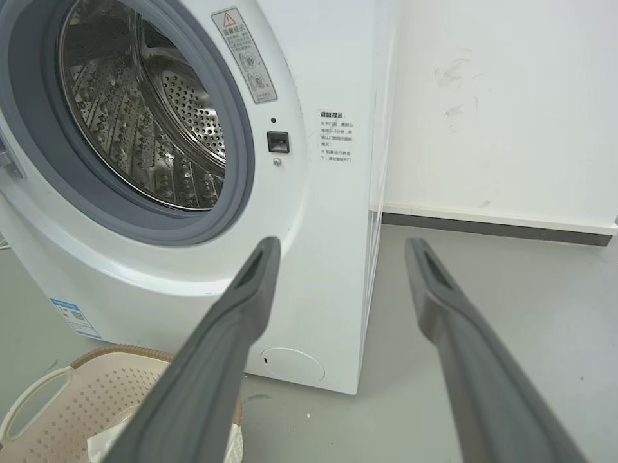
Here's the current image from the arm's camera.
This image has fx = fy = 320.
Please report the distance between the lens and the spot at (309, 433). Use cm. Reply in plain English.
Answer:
The camera is separated from the spot at (309, 433) by 54.3 cm.
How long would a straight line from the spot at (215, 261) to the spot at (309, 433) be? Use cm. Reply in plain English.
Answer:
distance from the spot at (215, 261) to the spot at (309, 433) is roughly 34.1 cm
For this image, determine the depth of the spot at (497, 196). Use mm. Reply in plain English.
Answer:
In this image, the depth of the spot at (497, 196) is roughly 865 mm.
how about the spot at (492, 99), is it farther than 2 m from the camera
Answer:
No
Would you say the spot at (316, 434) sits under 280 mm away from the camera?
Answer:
No
